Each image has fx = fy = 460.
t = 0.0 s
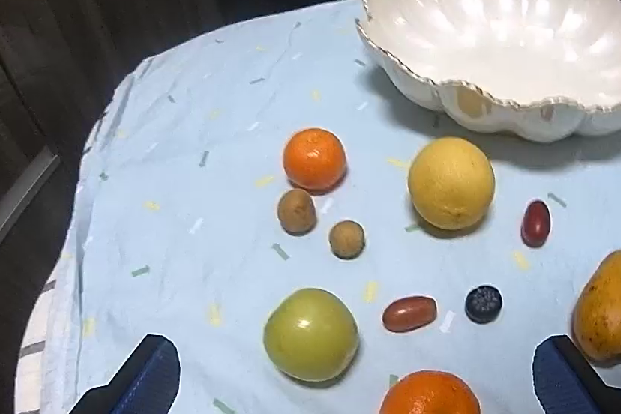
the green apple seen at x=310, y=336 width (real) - 5 centimetres.
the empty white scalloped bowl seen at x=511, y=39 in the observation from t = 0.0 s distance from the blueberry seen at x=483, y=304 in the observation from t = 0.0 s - 31 centimetres.
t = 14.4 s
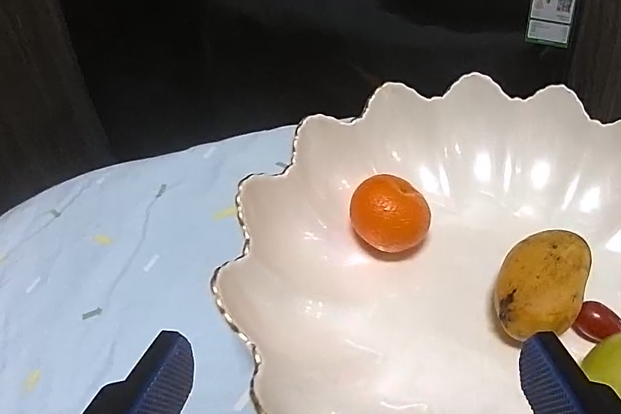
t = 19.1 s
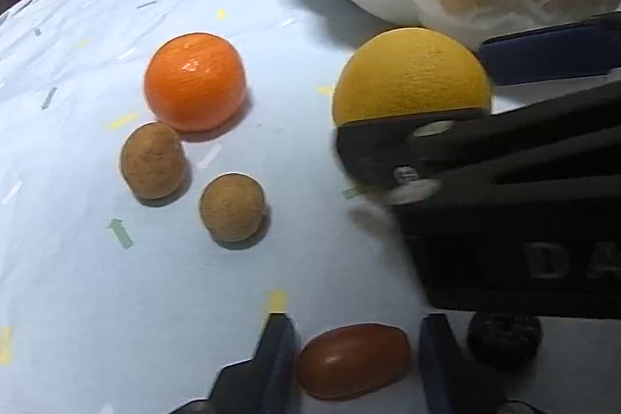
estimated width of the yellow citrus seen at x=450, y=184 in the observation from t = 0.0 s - 5 centimetres.
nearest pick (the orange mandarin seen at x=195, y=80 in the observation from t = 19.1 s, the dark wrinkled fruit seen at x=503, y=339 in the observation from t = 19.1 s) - The dark wrinkled fruit.
